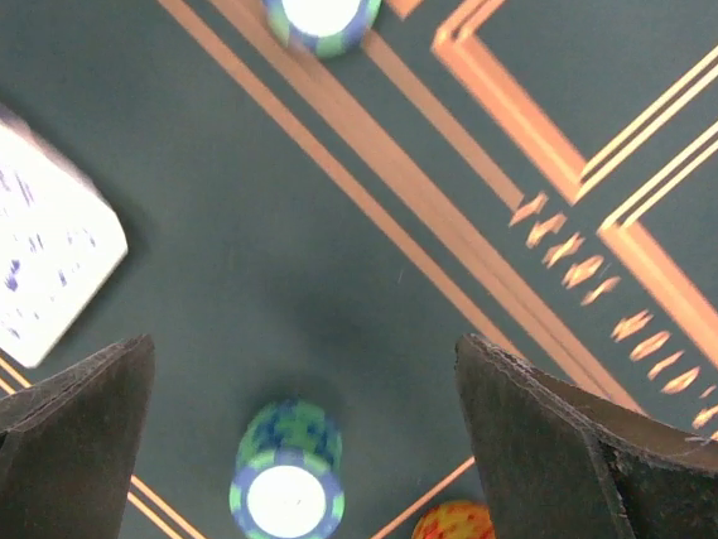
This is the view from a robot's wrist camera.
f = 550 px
Operator: Say the depth of the spot at (582,496). Reply in plain English.
Robot: The depth at the spot at (582,496) is 8.6 cm.
Operator: Next: the spot at (41,424) or the spot at (270,249), which is closer to the camera? Reply in plain English.
Robot: Looking at the spot at (41,424) and the spot at (270,249), the camera sits closer to the spot at (41,424).
Operator: Now find how far the spot at (582,496) is from the spot at (255,378). Reply in plain English.
Robot: The spot at (255,378) and the spot at (582,496) are 15.1 cm apart.
Operator: Is the spot at (700,338) nearer than 40 cm to the camera or not? (Y/N)
Robot: Y
Operator: How far off is the spot at (700,338) from the spot at (270,249)? Reply in plain English.
Robot: The estimated distance from the spot at (700,338) to the spot at (270,249) is 16.9 cm.
Operator: How far is the spot at (396,422) from me, looking through this camera? Reply in plain English.
Robot: From where the picture was taken, the spot at (396,422) is about 22.3 cm away.
Operator: What is the direct line distance between the spot at (586,251) and the spot at (41,424)? Reply in plain English.
Robot: A straight line from the spot at (586,251) to the spot at (41,424) would be 19.1 cm long.
